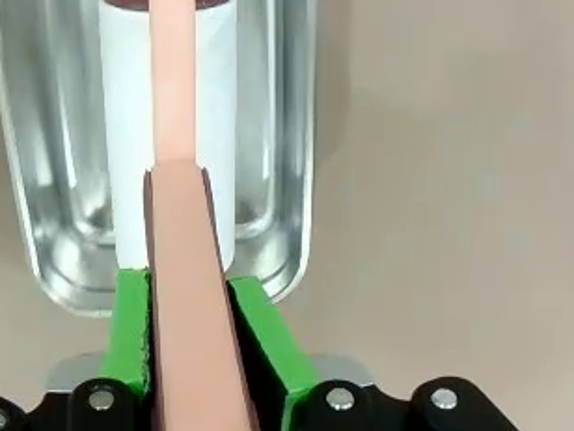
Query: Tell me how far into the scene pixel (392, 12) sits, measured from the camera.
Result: Its depth is about 31.4 cm.
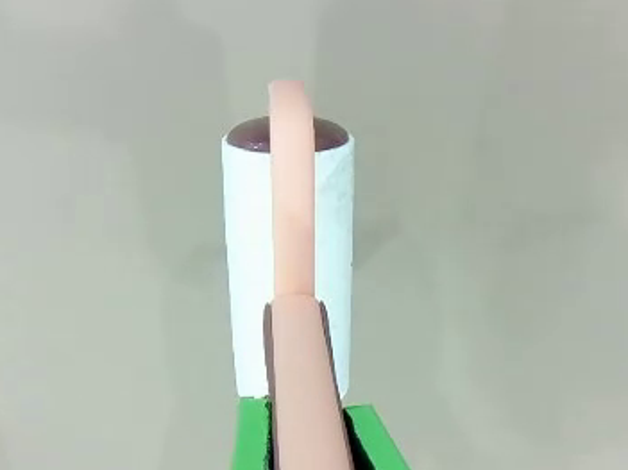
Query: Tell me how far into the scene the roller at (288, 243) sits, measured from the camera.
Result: Its depth is about 17.9 cm.
